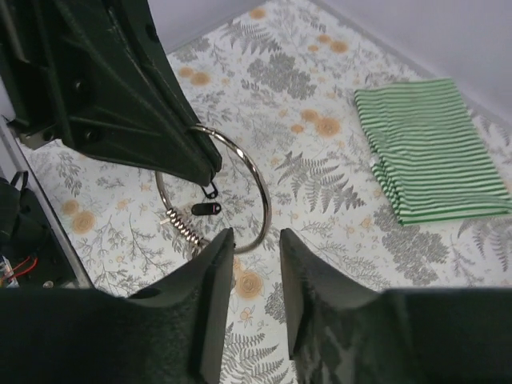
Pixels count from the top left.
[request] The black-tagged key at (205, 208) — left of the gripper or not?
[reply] Yes
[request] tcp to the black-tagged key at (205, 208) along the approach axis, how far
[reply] 22.8 centimetres from the fingertips.
